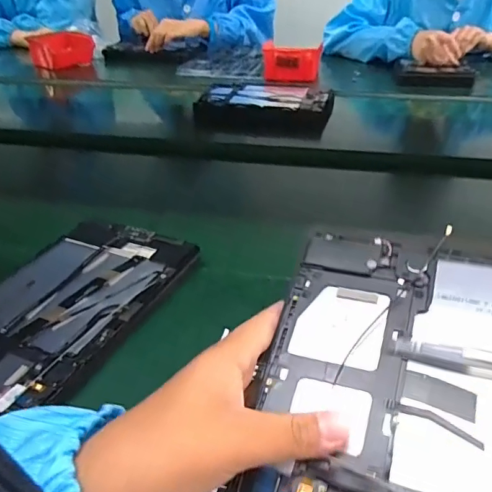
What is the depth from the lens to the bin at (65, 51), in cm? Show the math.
Edges: (29, 55), (95, 47)
Actual size across the view ≈ 17.0 cm
Size in the image = √((95 - 29)² + (55 - 47)²) = 66 px
Focal length ≈ 460 px
Distance from the camera = focal length × actual size / size in the image = 460 × 17.0 / 66 = 118.5 cm
